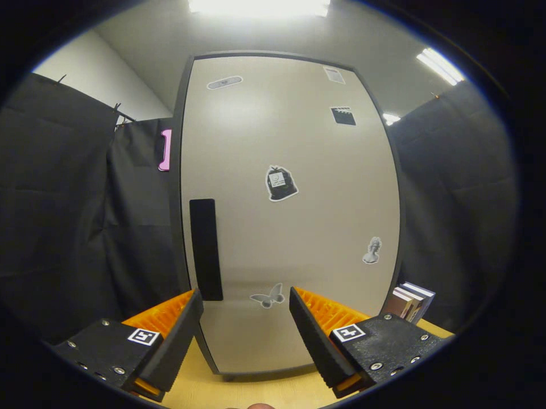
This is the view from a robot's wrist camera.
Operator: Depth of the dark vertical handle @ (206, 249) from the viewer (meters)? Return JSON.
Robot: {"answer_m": 0.201}
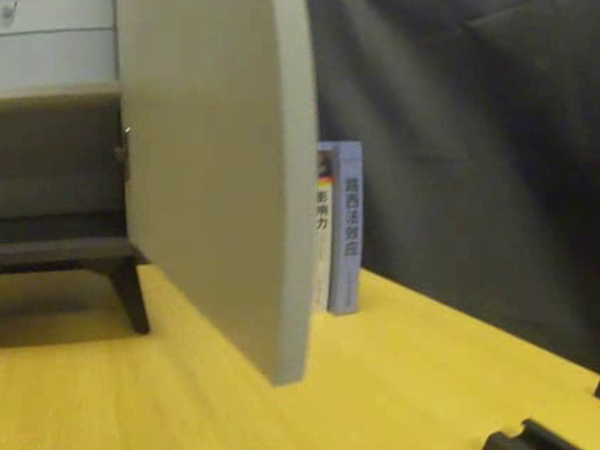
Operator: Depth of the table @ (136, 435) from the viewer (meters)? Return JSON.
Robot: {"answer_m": 0.317}
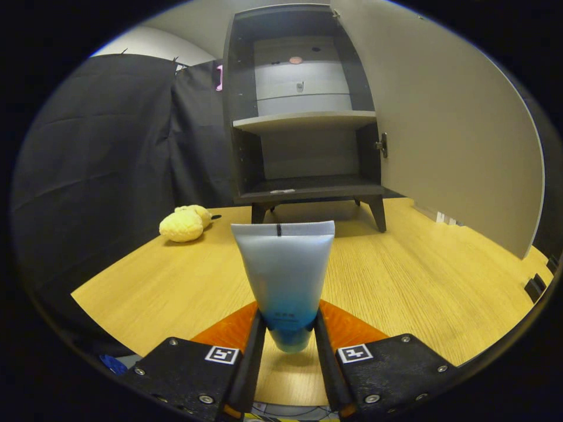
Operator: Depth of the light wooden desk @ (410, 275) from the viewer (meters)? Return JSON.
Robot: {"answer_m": 0.257}
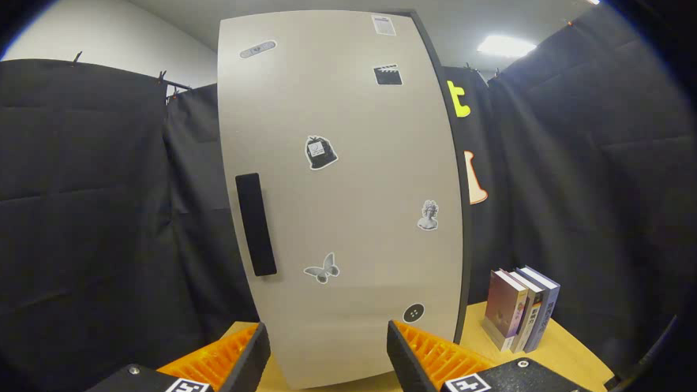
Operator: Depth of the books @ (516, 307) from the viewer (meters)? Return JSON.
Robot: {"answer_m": 0.483}
